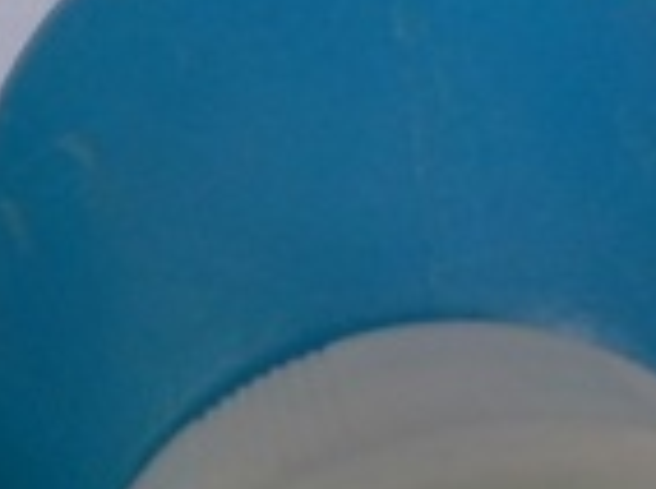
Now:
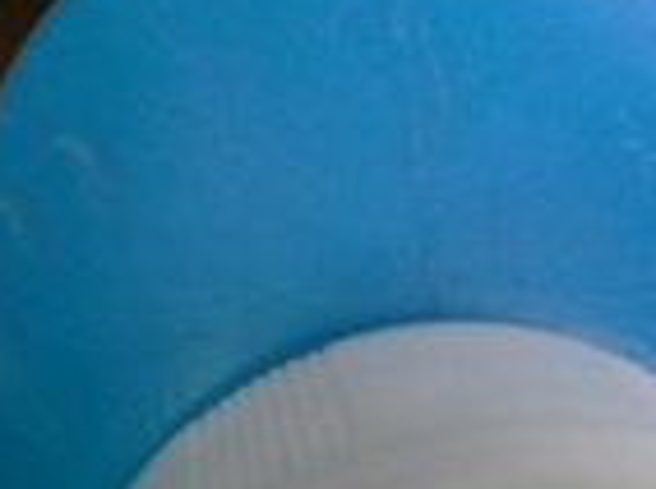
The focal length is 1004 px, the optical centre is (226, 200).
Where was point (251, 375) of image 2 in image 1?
moved
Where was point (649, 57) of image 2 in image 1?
moved
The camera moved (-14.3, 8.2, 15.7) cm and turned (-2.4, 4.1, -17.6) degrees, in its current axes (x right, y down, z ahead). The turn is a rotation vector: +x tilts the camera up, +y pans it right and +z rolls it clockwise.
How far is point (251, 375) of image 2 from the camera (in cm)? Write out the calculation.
Same point in image 1: it moved, so can't triangulate
Estimated depth ~ 8.1 cm
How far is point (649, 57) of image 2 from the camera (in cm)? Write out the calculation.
Same point in image 1: it moved, so can't triangulate
Estimated depth ~ 9.0 cm
